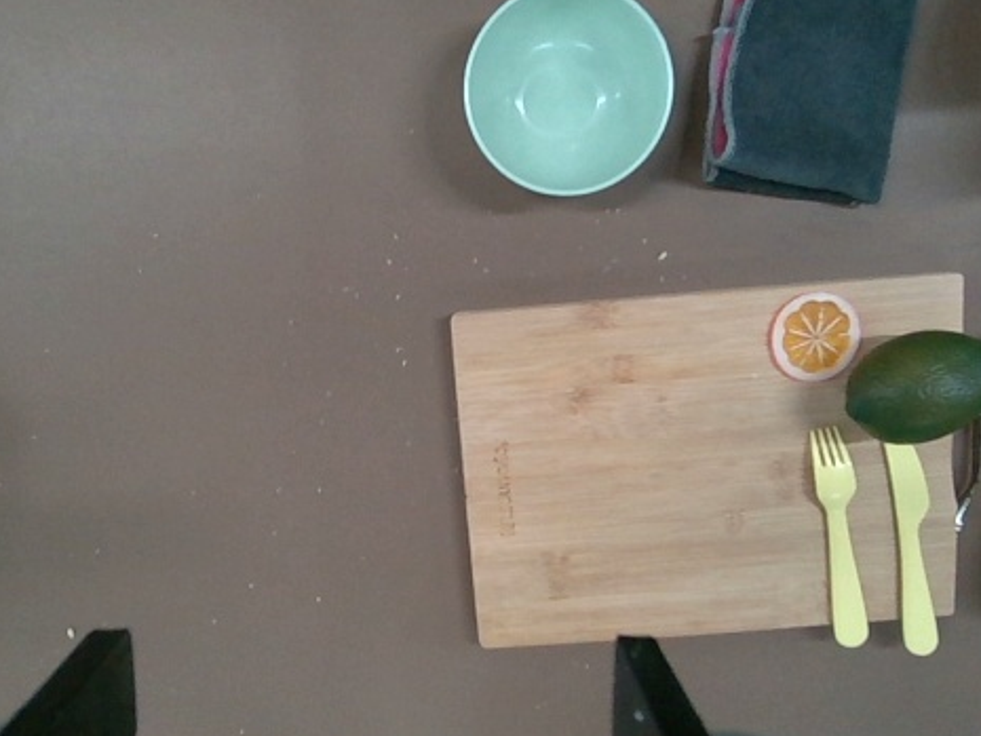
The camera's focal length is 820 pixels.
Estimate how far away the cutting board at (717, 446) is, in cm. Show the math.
Actual span: about 23.6 cm
Edge pixels: (706, 295), (732, 631)
Apparent span = sqrt((732 - 706)^2 + (631 - 295)^2) = 337 px
Distance from the camera = focal length * actual span / apparent span = 820 * 23.6 / 337 = 57.4 cm
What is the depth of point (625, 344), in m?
0.532
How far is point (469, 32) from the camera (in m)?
0.516
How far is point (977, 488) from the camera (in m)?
0.553
